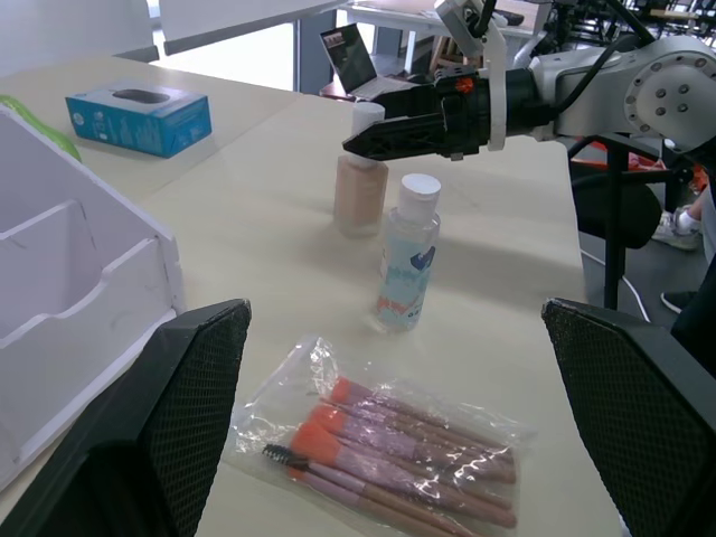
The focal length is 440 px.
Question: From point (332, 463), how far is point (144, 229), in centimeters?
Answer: 16.2

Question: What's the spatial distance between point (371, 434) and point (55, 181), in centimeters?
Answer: 22.4

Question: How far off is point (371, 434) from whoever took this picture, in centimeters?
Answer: 22.6

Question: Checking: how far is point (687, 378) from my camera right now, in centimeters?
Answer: 6.3

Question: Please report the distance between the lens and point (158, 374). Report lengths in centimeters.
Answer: 6.4

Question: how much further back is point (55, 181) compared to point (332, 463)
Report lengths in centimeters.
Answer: 3.4

